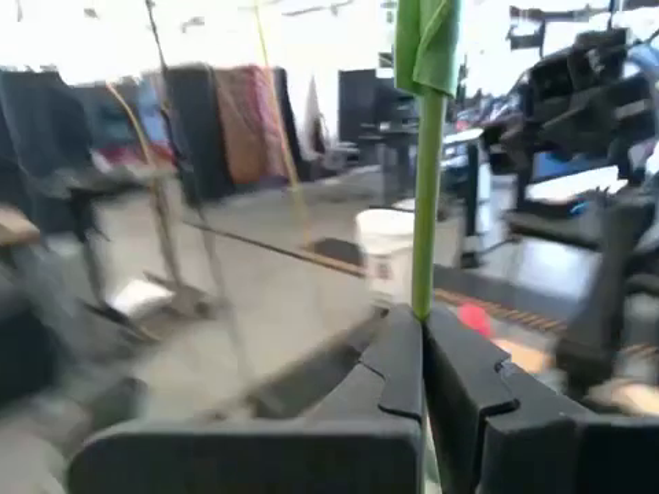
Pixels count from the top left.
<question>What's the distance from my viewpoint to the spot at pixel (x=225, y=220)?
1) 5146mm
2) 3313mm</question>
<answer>1</answer>
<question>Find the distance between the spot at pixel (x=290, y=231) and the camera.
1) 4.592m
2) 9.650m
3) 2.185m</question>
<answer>1</answer>
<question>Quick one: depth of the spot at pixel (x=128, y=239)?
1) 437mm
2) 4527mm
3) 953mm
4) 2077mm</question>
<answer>2</answer>
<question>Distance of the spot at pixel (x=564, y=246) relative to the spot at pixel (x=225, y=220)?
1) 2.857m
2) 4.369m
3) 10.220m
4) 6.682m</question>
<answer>2</answer>
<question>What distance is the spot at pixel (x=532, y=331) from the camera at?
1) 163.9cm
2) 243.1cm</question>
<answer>2</answer>
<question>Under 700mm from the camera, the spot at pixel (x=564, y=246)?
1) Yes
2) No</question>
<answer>2</answer>
